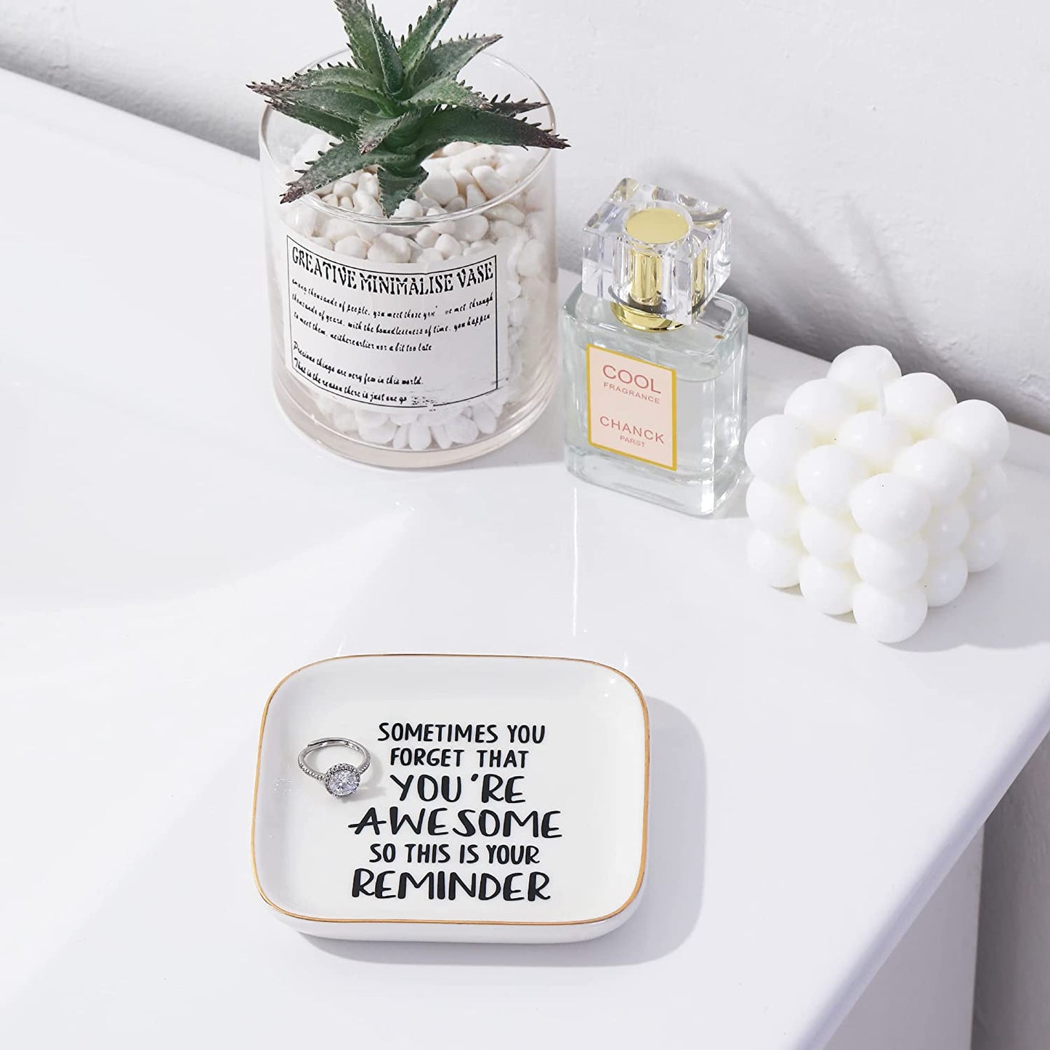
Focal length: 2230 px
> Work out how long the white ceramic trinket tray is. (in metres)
0.106 metres.
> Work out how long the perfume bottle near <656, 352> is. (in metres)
0.094 metres.
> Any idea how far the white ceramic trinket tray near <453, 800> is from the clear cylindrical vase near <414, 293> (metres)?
0.149 metres.
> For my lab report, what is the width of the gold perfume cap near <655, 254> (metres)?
0.041 metres.
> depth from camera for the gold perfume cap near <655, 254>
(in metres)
0.633 metres.
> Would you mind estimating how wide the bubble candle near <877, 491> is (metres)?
0.071 metres.
